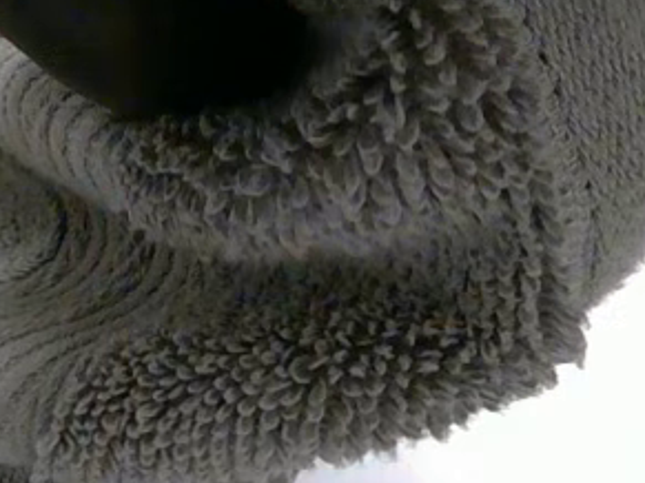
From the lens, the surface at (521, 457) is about 16.1 inches away.
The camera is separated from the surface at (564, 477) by 16.1 inches.
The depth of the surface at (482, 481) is 15.4 inches.
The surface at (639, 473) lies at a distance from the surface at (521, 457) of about 2.7 inches.
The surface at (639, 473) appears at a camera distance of 16.9 inches.
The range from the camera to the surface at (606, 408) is 17.9 inches.
